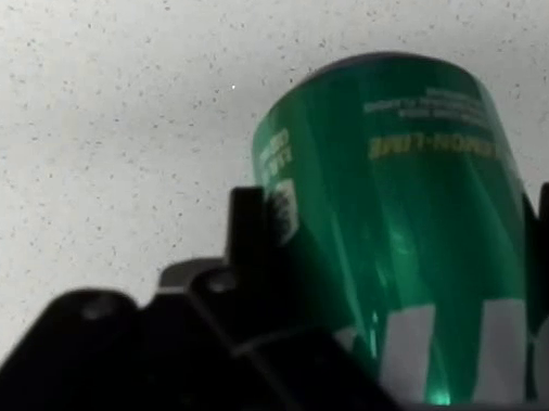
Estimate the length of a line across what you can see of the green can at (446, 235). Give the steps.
Real size ≈ 4.5 cm
Edge pixels: (303, 284), (527, 208)
Size in the image = √((527 - 303)² + (284 - 208)²) = 237 px
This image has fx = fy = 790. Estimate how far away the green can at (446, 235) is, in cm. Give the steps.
Distance from the camera = focal length · real size / size in the image = 790 · 4.5 / 237 = 15.0 cm
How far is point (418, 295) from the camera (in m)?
0.132
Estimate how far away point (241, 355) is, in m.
0.100
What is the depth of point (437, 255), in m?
0.135
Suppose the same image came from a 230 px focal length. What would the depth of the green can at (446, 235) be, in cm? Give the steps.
Distance from the camera = focal length · real size / size in the image = 230 · 4.5 / 237 = 4.4 cm
